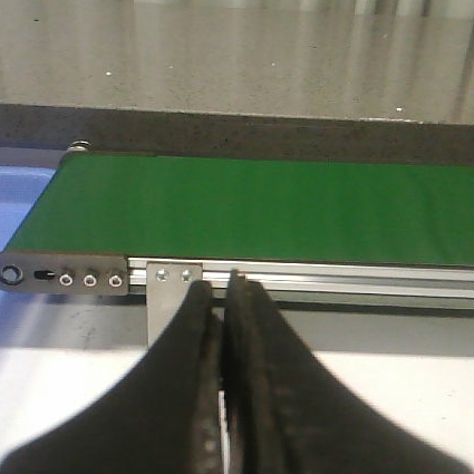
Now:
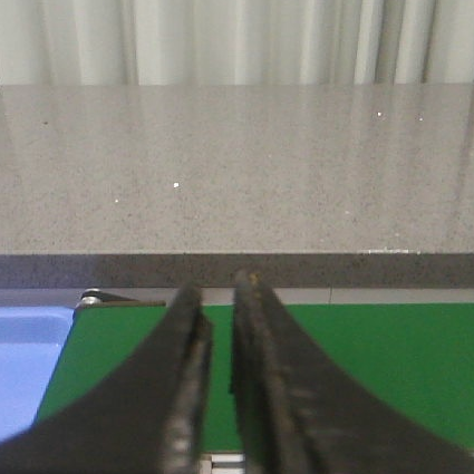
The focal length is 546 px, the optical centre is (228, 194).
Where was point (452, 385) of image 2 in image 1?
[453, 222]
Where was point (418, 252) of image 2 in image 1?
[421, 122]
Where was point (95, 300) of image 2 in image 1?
[83, 149]
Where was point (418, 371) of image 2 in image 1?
[418, 212]
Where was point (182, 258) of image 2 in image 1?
[176, 117]
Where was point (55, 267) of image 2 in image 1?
[42, 120]
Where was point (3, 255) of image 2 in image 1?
out of view
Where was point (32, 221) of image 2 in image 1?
[19, 82]
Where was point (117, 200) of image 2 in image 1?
[109, 73]
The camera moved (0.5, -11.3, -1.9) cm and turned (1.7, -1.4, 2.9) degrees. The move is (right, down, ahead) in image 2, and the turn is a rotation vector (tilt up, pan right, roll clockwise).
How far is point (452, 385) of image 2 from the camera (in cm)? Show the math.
Same point in image 1: (453, 222)
Lens distortion: small
With the camera's turn undone = (453, 222) rotated by (-1.7, 1.4, -2.9) degrees = (471, 227)
Shift in y = 227 − 385 = -158 px
Pixels from centre = 227 − 194 = 33 px
Depth = (focal length × move down − pixels from centre × move ahead) / shift = (546 × (-11.3) − 33 × (-1.9)) / (-158) = (-6169.8 − (-62.7)) / (-158) = -6107.1 / (-158) = 38.7 cm
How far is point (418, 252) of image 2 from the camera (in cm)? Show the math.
Same point in image 1: (421, 122)
Lens distortion: small
With the camera's turn undone = (421, 122) rotated by (-1.7, 1.4, -2.9) degrees = (432, 128)
Shift in y = 128 − 252 = -124 px
Pixels from centre = 128 − 194 = -66 px
Depth = (focal length × move down − pixels from centre × move ahead) / shift = (546 × (-11.3) − (-66) × (-1.9)) / (-124) = (-6169.8 − 125.4) / (-124) = -6295.2 / (-124) = 50.8 cm
